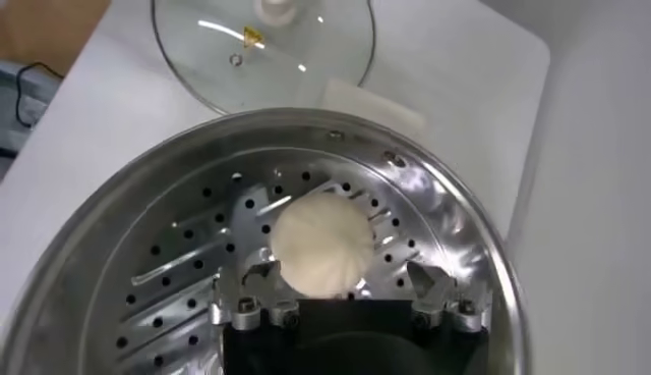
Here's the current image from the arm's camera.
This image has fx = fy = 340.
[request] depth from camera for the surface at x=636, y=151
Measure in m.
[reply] 0.387 m
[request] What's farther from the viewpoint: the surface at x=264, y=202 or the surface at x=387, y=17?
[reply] the surface at x=387, y=17
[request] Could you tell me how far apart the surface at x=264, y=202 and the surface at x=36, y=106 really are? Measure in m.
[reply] 0.910 m
